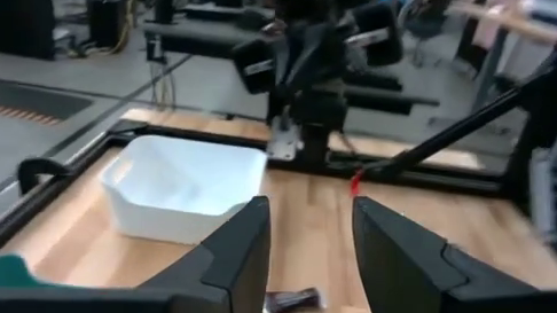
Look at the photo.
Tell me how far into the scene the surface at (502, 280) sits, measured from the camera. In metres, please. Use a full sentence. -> The surface at (502, 280) is at a depth of 0.061 m.
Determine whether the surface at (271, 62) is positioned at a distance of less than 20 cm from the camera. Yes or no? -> no
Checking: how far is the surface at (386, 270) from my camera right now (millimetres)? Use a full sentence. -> From the lens, the surface at (386, 270) is about 81 mm away.
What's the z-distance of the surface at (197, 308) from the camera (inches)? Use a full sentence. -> The distance between the lens and the surface at (197, 308) is 1.7 in.
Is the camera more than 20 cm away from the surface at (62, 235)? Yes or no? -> yes
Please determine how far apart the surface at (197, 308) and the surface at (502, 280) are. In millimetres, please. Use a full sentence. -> The estimated distance from the surface at (502, 280) to the surface at (197, 308) is 50 mm.
